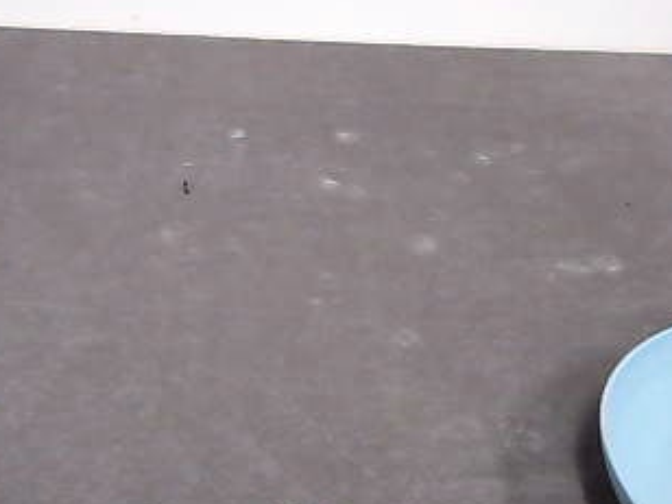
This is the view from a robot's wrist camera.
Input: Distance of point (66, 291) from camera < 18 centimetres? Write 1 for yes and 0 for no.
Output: 0
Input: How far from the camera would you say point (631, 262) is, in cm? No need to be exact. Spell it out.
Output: forty-eight centimetres
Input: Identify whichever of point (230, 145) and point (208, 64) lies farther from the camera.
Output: point (208, 64)
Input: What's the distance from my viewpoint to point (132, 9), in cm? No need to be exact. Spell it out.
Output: seventy-four centimetres
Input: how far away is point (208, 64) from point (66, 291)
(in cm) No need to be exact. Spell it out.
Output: thirty-two centimetres
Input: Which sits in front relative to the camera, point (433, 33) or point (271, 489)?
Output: point (271, 489)
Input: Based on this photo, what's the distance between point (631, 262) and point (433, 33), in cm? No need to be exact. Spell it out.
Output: thirty-five centimetres
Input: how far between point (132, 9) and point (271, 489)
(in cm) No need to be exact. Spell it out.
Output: fifty-two centimetres
